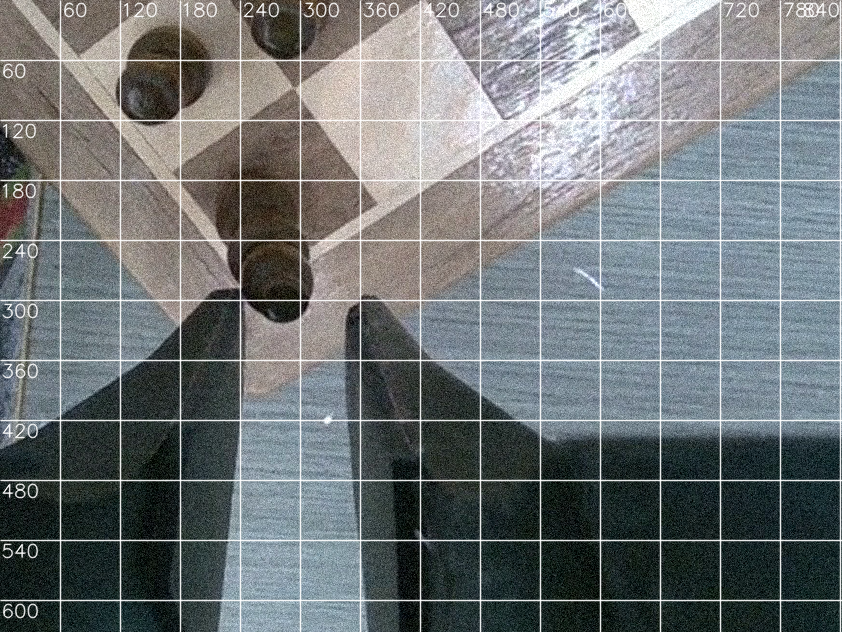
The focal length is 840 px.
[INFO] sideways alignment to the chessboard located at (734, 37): 8.6 centimetres to the right
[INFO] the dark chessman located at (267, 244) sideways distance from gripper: 0.4 centimetres to the left
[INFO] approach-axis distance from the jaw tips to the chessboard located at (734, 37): 4.6 centimetres
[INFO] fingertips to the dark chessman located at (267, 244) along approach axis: 1.2 centimetres
